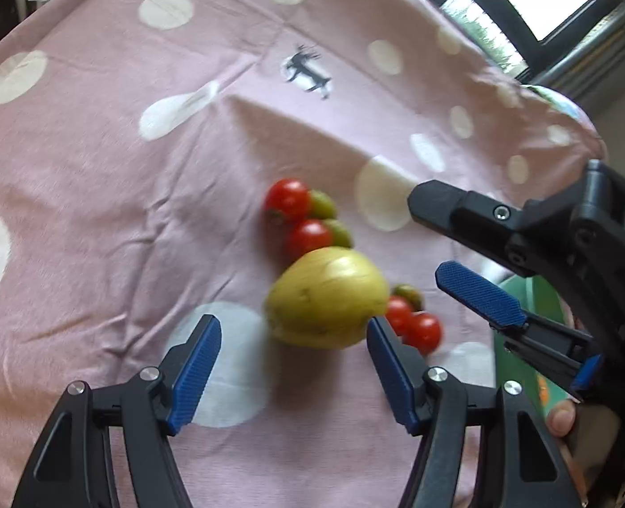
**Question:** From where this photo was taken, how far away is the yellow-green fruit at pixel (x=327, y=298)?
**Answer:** Its depth is about 0.124 m.

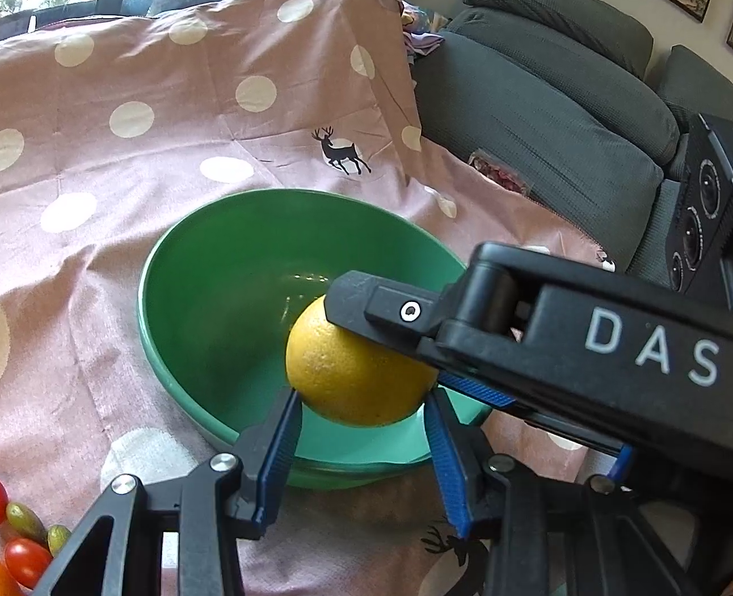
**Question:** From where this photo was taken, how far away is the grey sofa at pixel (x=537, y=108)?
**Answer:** Its depth is about 0.591 m.

